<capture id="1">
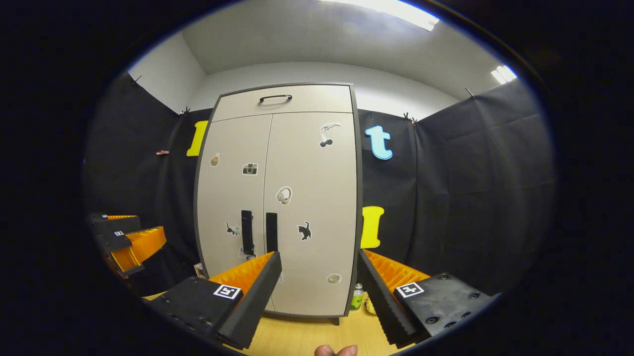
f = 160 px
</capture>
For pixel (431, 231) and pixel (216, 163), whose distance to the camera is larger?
pixel (431, 231)

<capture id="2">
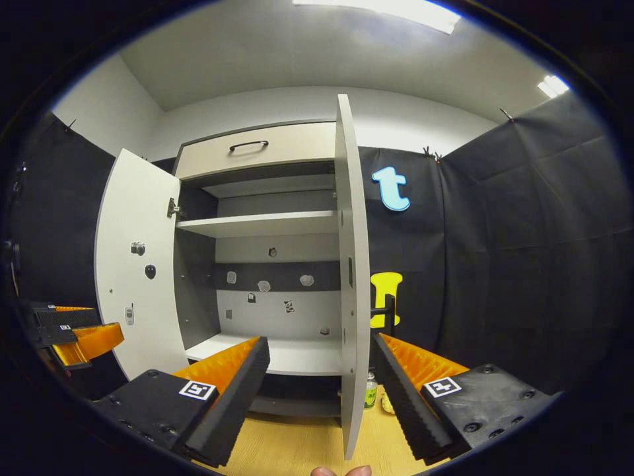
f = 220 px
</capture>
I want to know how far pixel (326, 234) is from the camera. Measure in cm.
71.5

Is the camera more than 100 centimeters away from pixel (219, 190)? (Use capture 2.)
No

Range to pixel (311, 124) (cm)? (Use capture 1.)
45.8

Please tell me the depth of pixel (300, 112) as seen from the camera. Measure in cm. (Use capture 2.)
138.6

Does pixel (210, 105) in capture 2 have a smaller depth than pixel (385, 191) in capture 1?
No

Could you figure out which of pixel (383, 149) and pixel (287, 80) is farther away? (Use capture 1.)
pixel (287, 80)

